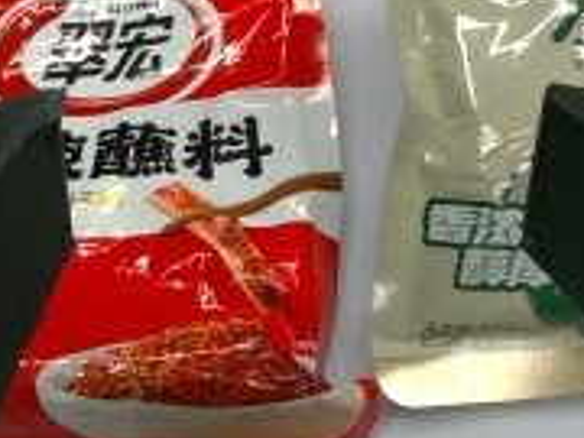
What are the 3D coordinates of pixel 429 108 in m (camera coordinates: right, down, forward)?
(0.033, -0.027, 0.170)

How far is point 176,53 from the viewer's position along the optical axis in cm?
23.7

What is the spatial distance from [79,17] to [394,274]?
5.84 inches

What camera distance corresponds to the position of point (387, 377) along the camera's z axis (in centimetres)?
17.0

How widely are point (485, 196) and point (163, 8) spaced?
13.7 centimetres

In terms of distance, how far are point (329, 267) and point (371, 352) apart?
24 millimetres

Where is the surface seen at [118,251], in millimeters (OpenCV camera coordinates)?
(-46, 8, 183)

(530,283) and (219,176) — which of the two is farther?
(219,176)

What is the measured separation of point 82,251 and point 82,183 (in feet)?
0.085

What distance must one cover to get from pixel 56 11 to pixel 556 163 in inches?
7.85

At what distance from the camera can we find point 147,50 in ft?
0.784

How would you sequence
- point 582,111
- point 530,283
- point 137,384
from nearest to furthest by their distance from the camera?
1. point 582,111
2. point 137,384
3. point 530,283

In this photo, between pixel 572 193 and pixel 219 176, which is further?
pixel 219 176

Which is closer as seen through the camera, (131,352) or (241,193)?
(131,352)

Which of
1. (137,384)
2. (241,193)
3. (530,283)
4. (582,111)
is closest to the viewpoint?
(582,111)

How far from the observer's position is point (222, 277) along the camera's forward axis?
177 mm

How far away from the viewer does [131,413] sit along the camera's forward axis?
0.158 m

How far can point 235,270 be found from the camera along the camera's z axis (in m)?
0.178

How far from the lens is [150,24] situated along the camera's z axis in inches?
9.59

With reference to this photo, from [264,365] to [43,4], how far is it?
0.536 ft

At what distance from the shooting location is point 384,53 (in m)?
0.258

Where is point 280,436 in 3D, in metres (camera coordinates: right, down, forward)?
(-0.003, 0.048, 0.162)

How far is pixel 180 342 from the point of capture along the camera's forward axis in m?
0.163
